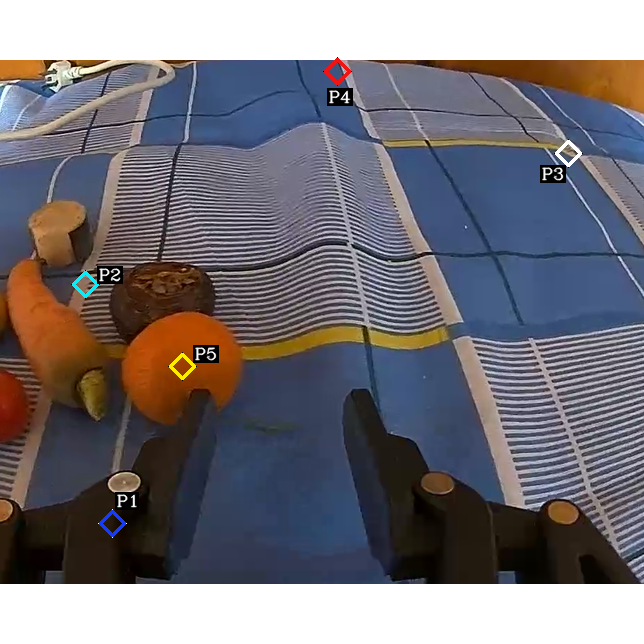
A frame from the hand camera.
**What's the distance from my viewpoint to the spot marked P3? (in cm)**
28.3 cm

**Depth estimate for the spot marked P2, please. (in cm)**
18.7 cm

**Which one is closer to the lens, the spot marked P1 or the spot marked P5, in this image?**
The spot marked P1

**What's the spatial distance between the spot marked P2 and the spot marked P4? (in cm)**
27.2 cm

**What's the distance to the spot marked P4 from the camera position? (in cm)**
32.4 cm

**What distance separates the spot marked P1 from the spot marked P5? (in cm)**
6.9 cm

